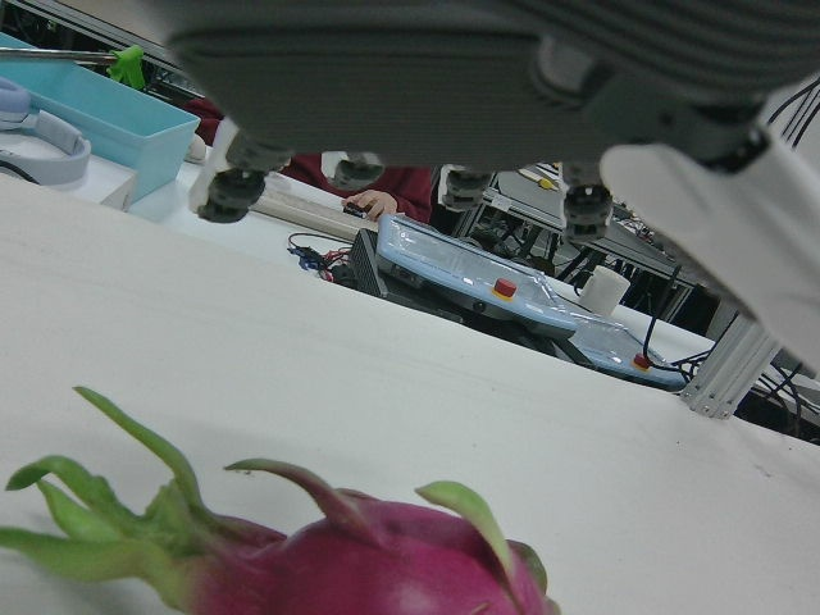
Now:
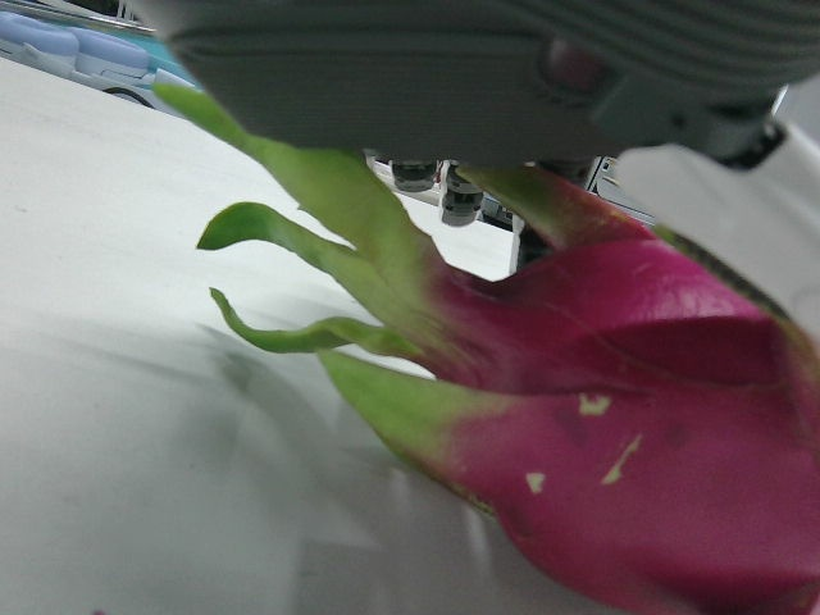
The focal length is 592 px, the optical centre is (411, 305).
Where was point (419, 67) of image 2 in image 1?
on the gripper
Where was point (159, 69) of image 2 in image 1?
[41, 111]
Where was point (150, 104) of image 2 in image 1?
[29, 175]
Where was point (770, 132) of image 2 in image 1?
on the gripper
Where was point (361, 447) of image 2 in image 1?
out of view
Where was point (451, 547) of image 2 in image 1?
out of view
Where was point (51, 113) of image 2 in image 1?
out of view
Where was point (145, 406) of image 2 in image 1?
out of view
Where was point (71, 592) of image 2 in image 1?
out of view
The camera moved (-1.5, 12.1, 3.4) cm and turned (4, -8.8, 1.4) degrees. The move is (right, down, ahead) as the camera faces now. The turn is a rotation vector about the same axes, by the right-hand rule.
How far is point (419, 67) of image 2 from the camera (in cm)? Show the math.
Same point in image 1: it moves with the camera, so can't triangulate
Depth by eye: about 7.9 cm
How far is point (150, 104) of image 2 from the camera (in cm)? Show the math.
Same point in image 1: (29, 175)
Lens distortion: small
Without the rotation = (29, 175) rotated by (-4, 8.8, -1.4) degrees = (148, 234)
Shift in y = 234 - 104 = 130 px
Pixels from centre = 234 - 305 = -71 px
Depth = (focal length * move down - pixels from centre * move ahead) / shift = (592 * 12.1 - (-71) * 3.4) / 130 = (7163.2 - (-241.4)) / 130 = 7404.6 / 130 = 57.0 cm
